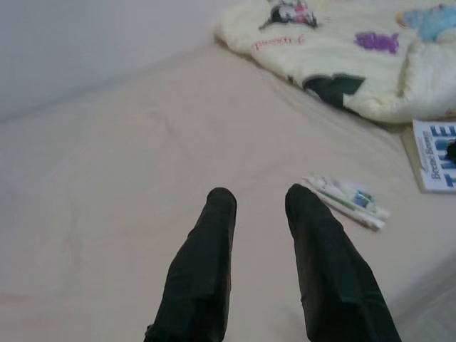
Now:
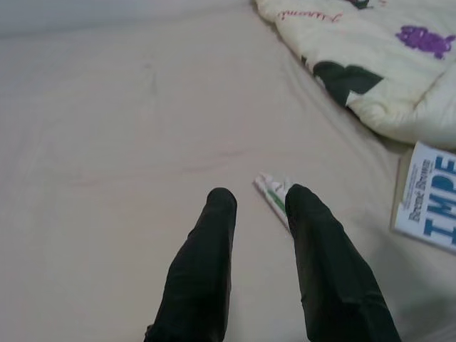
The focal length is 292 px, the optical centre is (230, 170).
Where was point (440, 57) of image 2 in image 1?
[395, 52]
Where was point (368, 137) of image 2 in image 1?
[371, 127]
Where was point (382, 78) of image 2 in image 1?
[364, 78]
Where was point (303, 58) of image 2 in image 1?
[289, 77]
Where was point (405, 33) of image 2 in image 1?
[359, 39]
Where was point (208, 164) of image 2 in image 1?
[255, 184]
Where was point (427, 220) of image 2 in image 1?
[445, 175]
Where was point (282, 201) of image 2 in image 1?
[333, 195]
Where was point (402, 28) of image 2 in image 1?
[356, 35]
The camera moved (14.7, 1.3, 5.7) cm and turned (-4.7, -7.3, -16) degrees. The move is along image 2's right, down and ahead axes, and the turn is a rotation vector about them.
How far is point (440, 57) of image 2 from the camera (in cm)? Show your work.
Same point in image 1: (395, 52)
Lens distortion: small
Corrected for the turn = (395, 52) rotated by (4.7, 7.3, 16) degrees = (489, 74)
Shift in x = 489 - 440 = 49 px
Pixels from centre = 489 - 230 = 259 px
Depth = (focal length · move right - pixels from centre · move ahead) / shift = (292 · 14.7 - 259 · 5.7) / 49 = (4292.4 - 1476.3) / 49 = 2816.1 / 49 = 57.5 cm
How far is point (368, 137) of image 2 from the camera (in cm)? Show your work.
Same point in image 1: (371, 127)
Lens distortion: small
Corrected for the turn = (371, 127) rotated by (4.7, 7.3, 16) degrees = (432, 148)
Shift in x = 432 - 368 = 64 px
Pixels from centre = 432 - 230 = 202 px
Depth = (focal length · move right - pixels from centre · move ahead) / shift = (292 · 14.7 - 202 · 5.7) / 64 = (4292.4 - 1151.4) / 64 = 3141 / 64 = 49.1 cm
